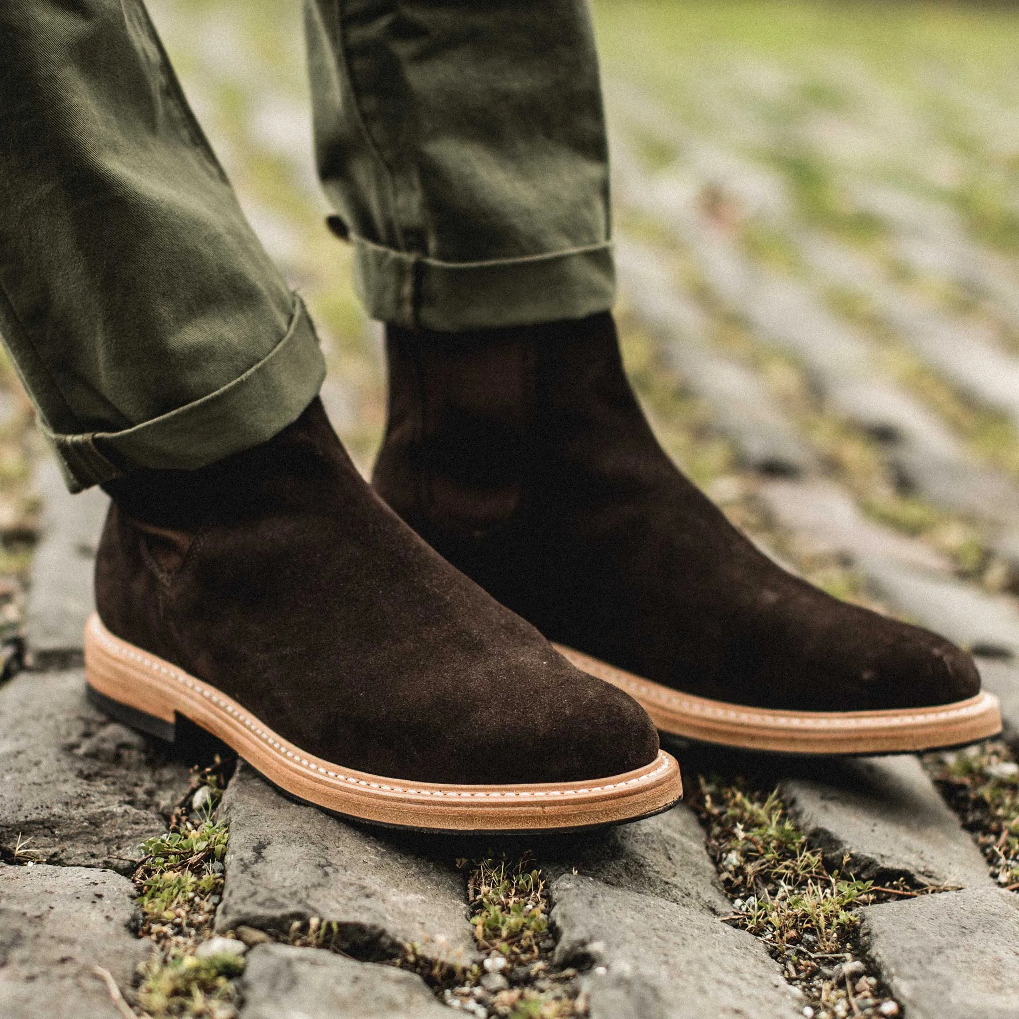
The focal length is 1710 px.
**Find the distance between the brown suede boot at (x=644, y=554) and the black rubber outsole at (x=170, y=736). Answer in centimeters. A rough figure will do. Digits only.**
25

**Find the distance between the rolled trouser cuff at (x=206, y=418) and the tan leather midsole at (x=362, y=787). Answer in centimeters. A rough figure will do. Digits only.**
17

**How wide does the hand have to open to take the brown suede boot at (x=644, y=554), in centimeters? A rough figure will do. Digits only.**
10

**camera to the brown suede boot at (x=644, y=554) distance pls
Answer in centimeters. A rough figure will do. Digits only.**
85

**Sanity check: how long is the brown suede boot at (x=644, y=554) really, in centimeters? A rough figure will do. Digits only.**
34

